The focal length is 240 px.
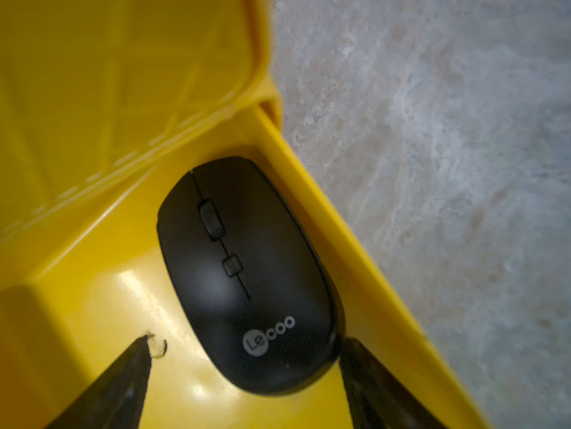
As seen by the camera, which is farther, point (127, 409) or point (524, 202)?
point (524, 202)

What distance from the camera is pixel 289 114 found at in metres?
0.122

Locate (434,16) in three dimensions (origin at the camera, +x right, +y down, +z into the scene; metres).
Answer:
(0.067, -0.084, 0.120)

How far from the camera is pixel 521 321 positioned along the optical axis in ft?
0.400

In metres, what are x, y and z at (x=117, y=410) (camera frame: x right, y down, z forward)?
(-0.051, 0.055, 0.066)

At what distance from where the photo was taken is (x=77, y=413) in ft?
0.177

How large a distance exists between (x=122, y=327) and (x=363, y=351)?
0.408 feet

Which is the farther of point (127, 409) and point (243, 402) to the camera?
point (243, 402)

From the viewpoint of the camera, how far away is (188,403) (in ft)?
0.407

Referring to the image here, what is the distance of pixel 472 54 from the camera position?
12.0 centimetres

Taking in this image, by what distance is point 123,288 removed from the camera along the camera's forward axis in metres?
0.123

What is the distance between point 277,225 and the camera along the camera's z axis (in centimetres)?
9.7

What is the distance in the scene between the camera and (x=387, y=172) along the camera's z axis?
12.2 cm

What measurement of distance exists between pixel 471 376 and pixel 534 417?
0.029m

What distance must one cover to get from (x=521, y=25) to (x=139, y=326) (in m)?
0.227

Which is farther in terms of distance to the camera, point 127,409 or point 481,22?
point 481,22

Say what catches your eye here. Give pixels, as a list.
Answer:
- open yellow drawer (331, 223)

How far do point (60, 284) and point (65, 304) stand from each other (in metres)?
0.011
